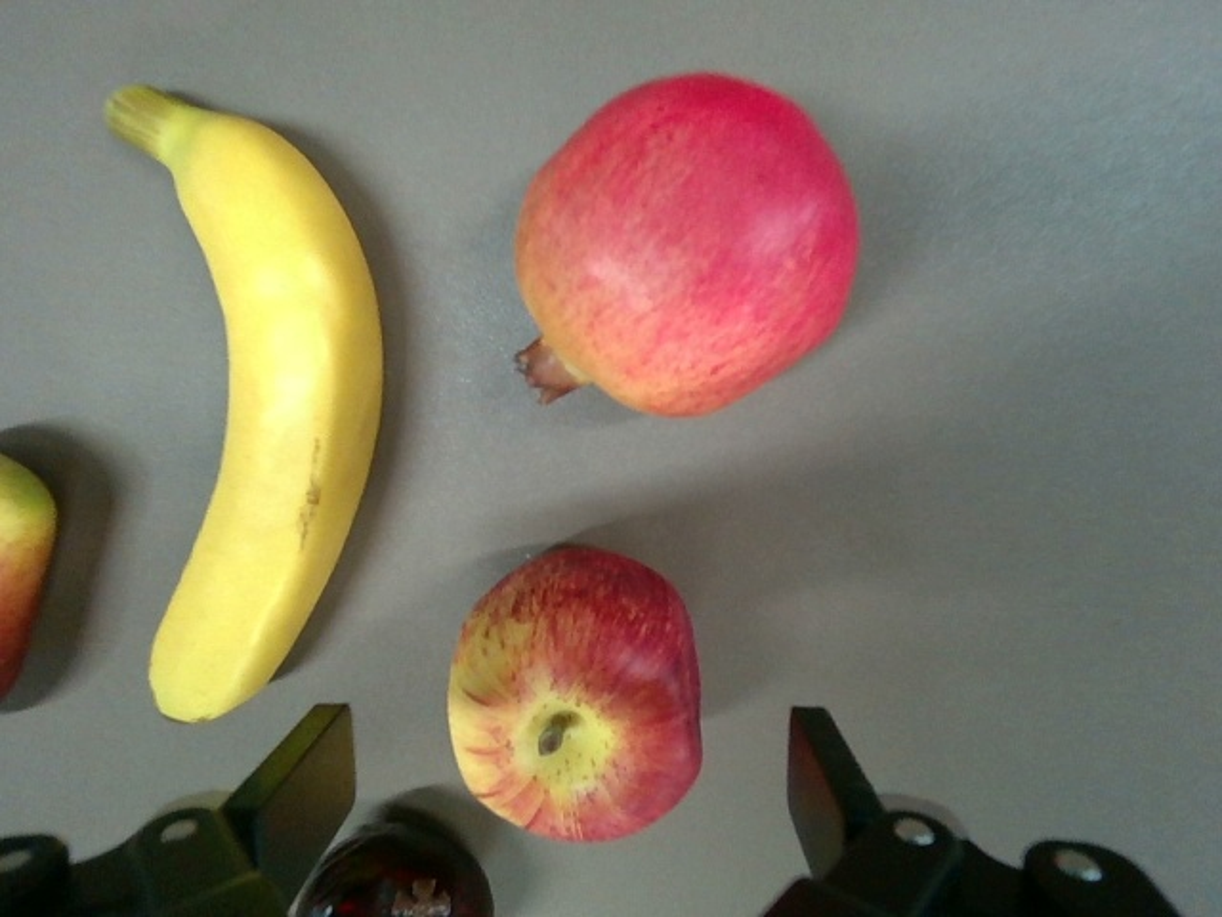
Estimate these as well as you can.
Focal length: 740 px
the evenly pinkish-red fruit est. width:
0.073 m.
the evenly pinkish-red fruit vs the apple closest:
The evenly pinkish-red fruit.
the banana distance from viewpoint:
0.195 m.
